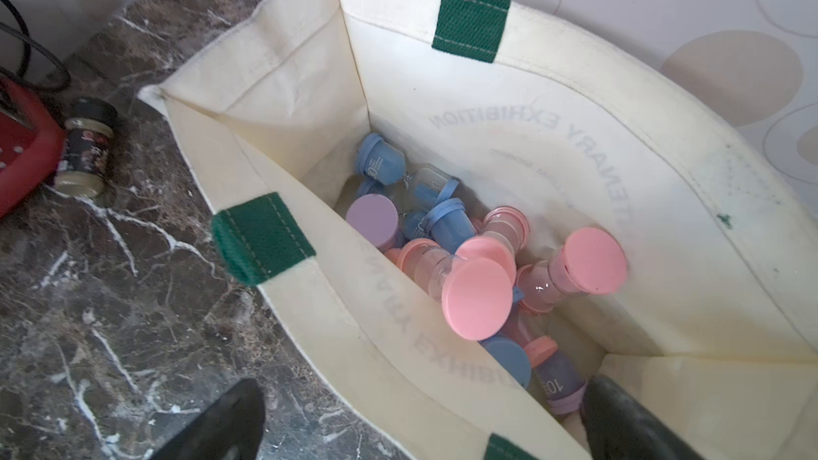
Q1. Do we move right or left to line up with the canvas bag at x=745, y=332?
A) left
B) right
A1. B) right

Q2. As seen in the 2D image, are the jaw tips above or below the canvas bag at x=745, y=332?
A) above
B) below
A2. B) below

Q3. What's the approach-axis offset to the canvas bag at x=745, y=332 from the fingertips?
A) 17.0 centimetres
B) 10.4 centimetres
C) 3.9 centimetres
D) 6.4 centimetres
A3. D) 6.4 centimetres

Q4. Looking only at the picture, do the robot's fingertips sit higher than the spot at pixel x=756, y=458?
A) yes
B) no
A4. A) yes

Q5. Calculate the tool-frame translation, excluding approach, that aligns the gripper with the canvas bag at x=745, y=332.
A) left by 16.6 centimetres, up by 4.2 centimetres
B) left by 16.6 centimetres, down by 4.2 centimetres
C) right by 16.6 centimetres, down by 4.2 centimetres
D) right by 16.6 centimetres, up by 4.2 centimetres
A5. C) right by 16.6 centimetres, down by 4.2 centimetres

